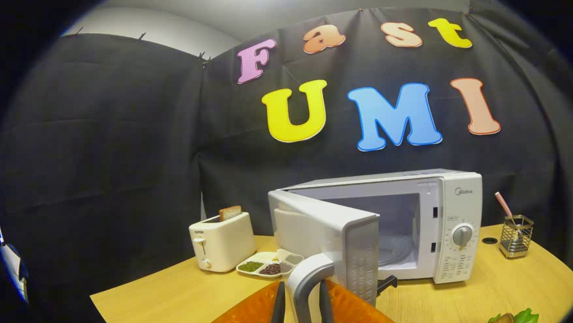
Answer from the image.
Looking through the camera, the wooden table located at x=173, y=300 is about 35.3 centimetres away.
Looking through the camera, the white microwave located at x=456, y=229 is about 26.1 centimetres away.
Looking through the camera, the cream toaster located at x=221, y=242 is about 53.0 centimetres away.
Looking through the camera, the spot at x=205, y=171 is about 115.5 centimetres away.
